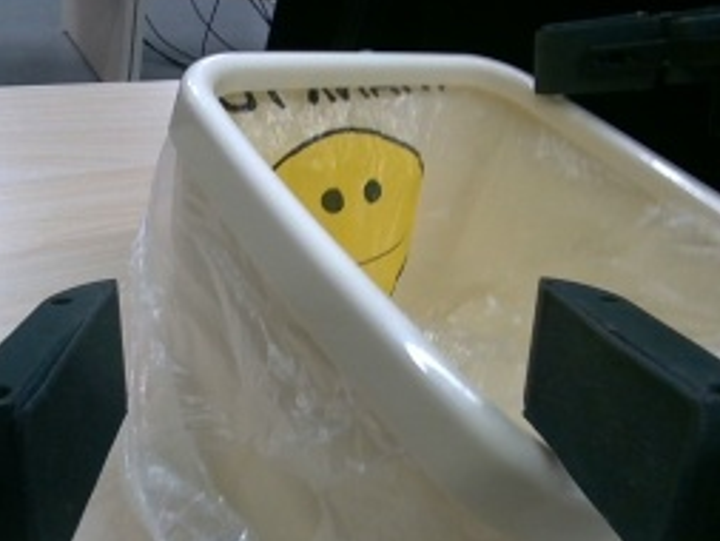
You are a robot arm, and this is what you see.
1. How far away does the surface at (7, 246) sit from the point where this was shot?
[A] 29.8 cm
[B] 60.1 cm
A
2. The surface at (590, 200) and the surface at (396, 360): which is further from the camera?
[A] the surface at (590, 200)
[B] the surface at (396, 360)
A
3. I need to know: is the surface at (442, 371) nearer the camera than the surface at (547, 180) is?
[A] No
[B] Yes
B
4. How far away from the viewer does the surface at (479, 81) sit?
[A] 26.1 cm
[B] 43.3 cm
A
5. Depth to the surface at (445, 18), please.
[A] 129.4 cm
[B] 59.4 cm
A
6. How far off is the surface at (7, 246) from the surface at (547, 180)?
[A] 13.1 cm
[B] 51.9 cm
[C] 26.1 cm
C
7. How far is the surface at (590, 200) to the surface at (442, 371)?
[A] 27.4 cm
[B] 69.8 cm
[C] 43.7 cm
[D] 17.1 cm
D
